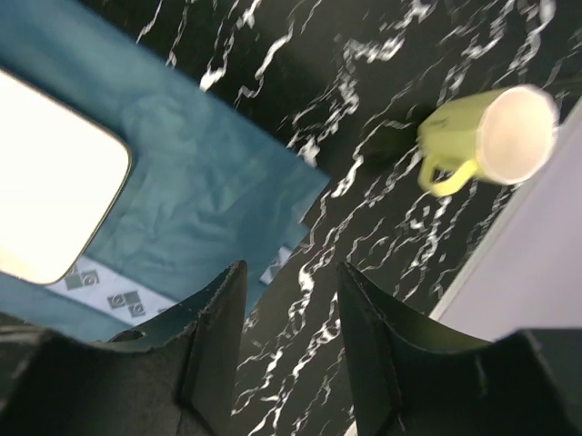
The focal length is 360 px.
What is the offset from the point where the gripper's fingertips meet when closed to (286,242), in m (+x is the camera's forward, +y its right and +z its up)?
(0.251, -0.007, -0.004)

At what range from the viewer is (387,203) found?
16.56 inches

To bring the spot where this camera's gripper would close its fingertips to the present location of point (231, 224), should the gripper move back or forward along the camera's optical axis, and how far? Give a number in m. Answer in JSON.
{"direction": "forward", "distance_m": 0.232}

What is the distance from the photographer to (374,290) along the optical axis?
107mm

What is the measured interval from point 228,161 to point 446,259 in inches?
11.87

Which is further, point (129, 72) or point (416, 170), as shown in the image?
point (416, 170)

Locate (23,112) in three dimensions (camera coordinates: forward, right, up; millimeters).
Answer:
(289, -223, 90)

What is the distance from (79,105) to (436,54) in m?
0.370

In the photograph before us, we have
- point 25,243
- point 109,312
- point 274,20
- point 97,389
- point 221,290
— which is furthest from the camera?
point 109,312

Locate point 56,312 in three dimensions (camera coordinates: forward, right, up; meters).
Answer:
(0.358, -0.242, -0.092)

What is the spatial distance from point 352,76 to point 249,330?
305mm

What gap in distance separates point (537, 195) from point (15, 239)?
0.600 metres

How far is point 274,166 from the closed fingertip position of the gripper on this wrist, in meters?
0.241

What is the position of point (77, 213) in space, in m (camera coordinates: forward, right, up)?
(0.316, -0.194, 0.007)

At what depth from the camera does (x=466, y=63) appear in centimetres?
40.4

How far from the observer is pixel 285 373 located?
440 millimetres

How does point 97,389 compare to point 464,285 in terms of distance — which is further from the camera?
point 464,285

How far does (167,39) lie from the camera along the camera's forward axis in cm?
32.9

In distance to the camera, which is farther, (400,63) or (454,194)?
(454,194)

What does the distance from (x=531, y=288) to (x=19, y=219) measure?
1.818 ft

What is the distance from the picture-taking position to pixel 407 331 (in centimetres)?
7.6

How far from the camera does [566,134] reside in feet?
1.527

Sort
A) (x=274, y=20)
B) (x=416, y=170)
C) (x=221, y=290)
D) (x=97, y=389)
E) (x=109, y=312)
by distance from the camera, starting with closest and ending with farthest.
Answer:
(x=97, y=389), (x=221, y=290), (x=274, y=20), (x=109, y=312), (x=416, y=170)

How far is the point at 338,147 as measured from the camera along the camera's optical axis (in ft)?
1.284

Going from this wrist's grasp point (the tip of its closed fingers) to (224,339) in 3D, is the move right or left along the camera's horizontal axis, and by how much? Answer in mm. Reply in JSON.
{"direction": "left", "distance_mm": 19}

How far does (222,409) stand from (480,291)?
473 millimetres

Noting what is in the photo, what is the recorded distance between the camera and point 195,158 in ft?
1.176
